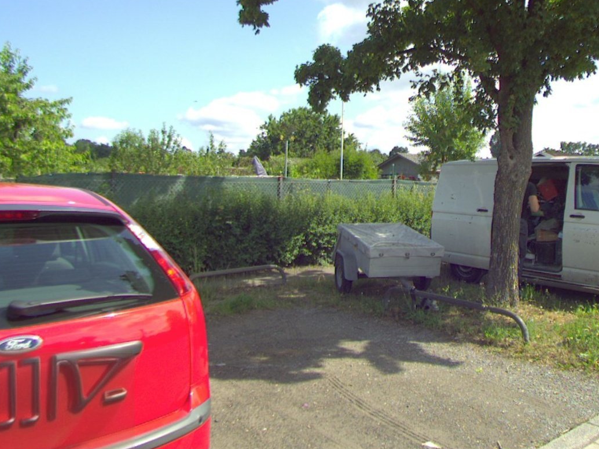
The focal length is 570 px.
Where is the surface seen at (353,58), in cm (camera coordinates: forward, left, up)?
(699, -68, 198)

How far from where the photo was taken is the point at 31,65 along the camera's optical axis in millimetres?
13634

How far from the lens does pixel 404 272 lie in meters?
7.10

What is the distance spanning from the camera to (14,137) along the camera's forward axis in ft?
47.2

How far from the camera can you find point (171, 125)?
847 inches

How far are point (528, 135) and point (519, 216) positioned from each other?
1460 millimetres

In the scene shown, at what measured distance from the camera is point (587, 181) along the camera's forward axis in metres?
7.52

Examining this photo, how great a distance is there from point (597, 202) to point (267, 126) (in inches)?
2144

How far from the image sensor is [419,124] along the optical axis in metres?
19.5

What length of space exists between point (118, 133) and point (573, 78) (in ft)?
65.5

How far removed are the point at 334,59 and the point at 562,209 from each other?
3886 mm

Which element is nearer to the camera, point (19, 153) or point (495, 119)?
point (495, 119)

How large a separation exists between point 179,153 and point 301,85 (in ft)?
56.1

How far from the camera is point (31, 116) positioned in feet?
40.9

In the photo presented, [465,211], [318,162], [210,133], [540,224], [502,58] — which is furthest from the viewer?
[210,133]

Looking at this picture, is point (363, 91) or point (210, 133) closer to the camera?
point (363, 91)

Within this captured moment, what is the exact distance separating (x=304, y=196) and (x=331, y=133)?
49440mm

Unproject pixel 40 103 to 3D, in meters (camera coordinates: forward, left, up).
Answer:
(13.62, 5.98, 2.73)

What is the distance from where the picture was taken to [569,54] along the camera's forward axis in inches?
258

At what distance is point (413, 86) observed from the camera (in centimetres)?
625

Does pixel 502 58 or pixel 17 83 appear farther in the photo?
pixel 17 83

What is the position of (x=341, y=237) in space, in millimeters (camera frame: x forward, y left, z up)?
(8329, -623, -179)

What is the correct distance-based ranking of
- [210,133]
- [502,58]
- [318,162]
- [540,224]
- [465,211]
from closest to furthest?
1. [502,58]
2. [540,224]
3. [465,211]
4. [318,162]
5. [210,133]
